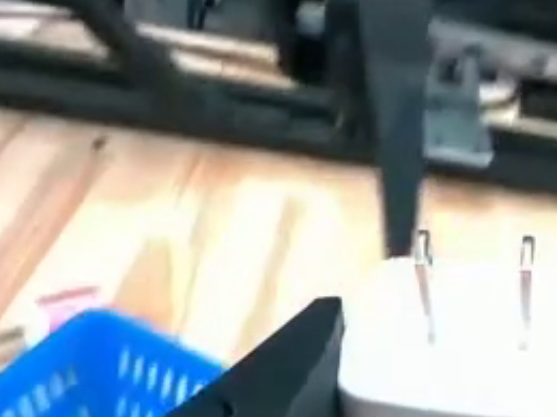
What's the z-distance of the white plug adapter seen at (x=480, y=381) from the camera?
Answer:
86 mm
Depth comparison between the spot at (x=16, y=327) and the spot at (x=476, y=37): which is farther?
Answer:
the spot at (x=16, y=327)
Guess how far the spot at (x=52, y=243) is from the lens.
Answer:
422 mm
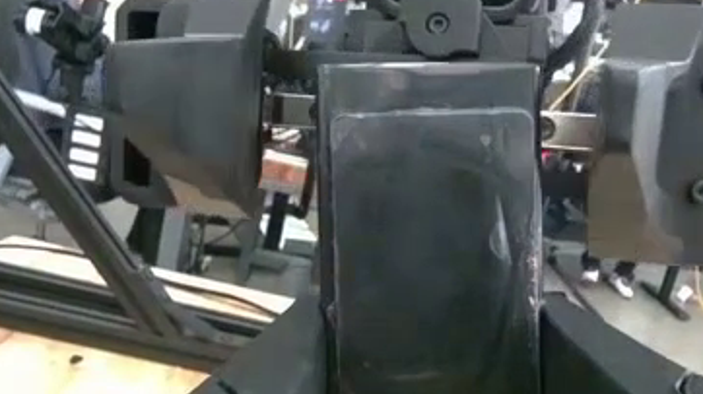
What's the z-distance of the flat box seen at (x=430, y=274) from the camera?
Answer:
93 mm
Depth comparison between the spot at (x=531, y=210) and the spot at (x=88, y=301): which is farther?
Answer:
the spot at (x=88, y=301)
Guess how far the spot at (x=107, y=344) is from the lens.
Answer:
471 mm
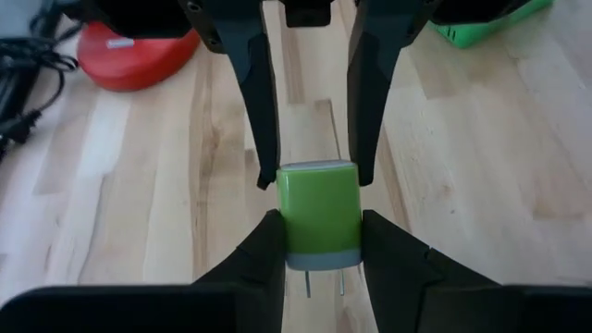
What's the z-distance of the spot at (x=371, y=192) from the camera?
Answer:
247 mm
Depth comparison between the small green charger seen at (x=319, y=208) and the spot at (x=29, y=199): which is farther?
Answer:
the spot at (x=29, y=199)
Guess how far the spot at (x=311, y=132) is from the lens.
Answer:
281 mm
